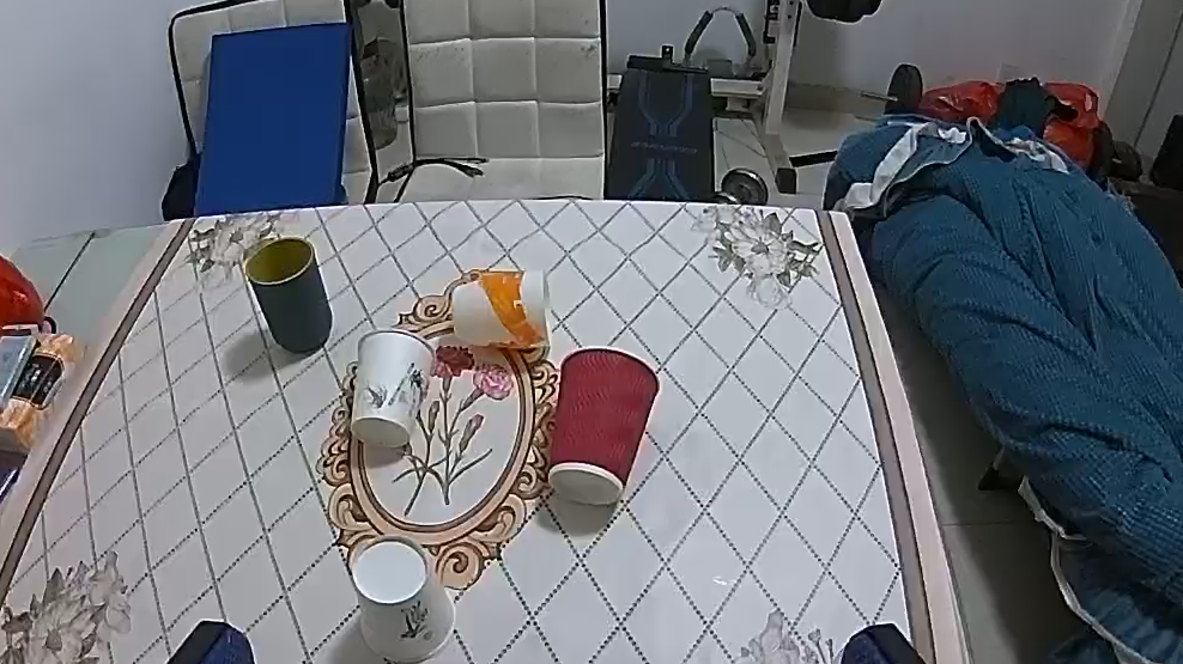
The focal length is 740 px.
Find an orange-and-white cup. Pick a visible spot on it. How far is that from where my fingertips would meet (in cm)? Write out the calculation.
Where the fingertips would meet: pixel (549, 626), depth ≈ 12.9 cm
Orange-and-white cup: pixel (499, 308), depth ≈ 68.4 cm
Ahead = object depth − fingertip depth = 68.4 − 12.9 = 55.5 cm
Right of the fingertips ≈ -4.2 cm
Down from the fingertips ≈ -14.4 cm
Distance = √(ahead² + right² + down²) = √(55.5² + (-4.2)² + (-14.4)²) = 57.5 cm
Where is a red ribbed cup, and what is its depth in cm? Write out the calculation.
Location: (606, 394)
Opposite edges: (579, 500), (616, 351)
Span in the image = √((616 − 579)² + (500 − 351)²) = 154 px
Physical span ≈ 12.7 cm
Distance = focal length × physical span / span in the image = 740 × 12.7 / 154 = 61.0 cm
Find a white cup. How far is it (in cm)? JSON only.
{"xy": [406, 615], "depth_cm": 49.1}
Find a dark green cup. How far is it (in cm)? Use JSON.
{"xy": [286, 280], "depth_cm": 65.9}
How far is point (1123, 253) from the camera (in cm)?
131.3
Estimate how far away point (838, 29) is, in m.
2.211
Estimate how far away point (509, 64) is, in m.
1.357
